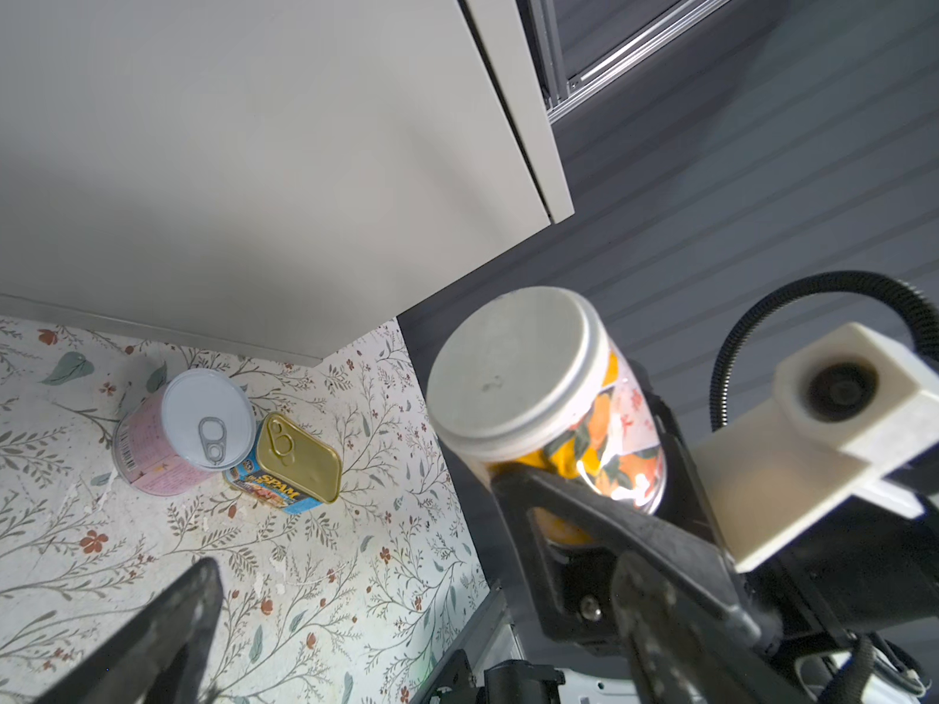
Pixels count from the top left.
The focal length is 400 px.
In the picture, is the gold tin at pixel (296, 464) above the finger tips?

yes

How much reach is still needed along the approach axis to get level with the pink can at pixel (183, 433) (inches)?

roughly 6.3 in

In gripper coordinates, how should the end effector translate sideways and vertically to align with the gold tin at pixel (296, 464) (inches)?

left 4.2 in; down 6.3 in

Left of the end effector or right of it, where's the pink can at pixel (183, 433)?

left

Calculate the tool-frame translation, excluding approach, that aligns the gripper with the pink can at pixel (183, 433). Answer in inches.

left 6.2 in; down 3.2 in

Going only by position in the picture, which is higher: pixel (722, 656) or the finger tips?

the finger tips

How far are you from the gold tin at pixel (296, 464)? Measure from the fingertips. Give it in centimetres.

roughly 29.4 cm

